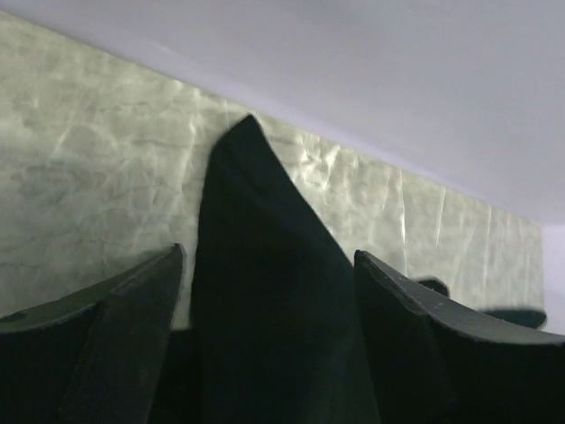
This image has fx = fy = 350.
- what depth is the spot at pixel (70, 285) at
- 12.5 cm
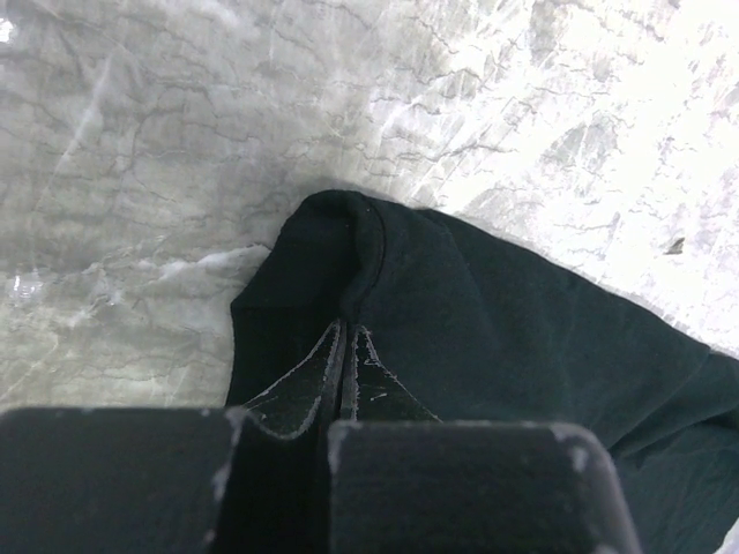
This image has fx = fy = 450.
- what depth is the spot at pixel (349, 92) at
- 13.4 cm
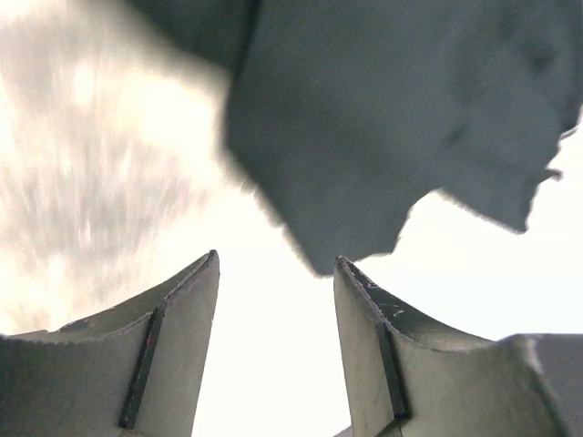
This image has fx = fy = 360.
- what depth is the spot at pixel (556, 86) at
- 45.9 cm
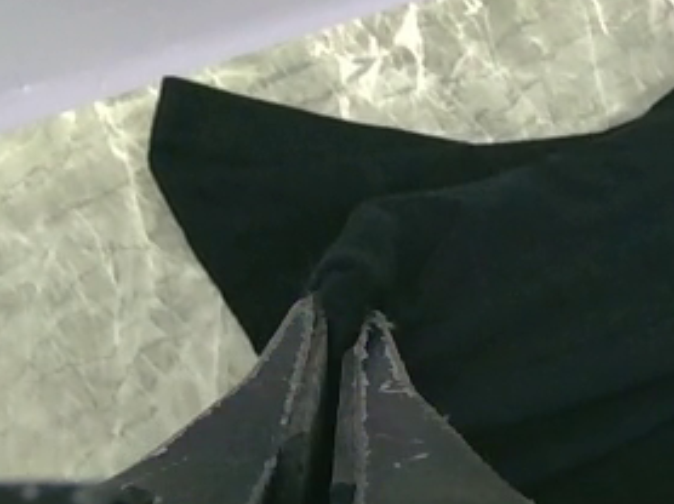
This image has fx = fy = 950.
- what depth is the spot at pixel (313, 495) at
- 8.5 cm
